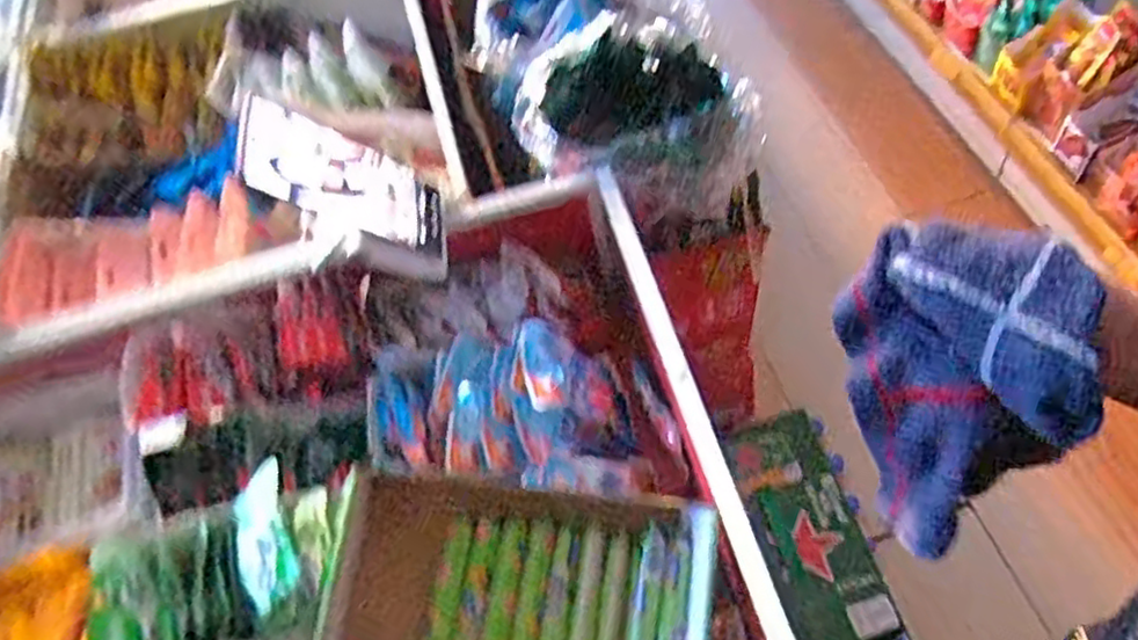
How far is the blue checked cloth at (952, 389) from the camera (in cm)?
38.9
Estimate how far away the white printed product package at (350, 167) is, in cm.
61.3
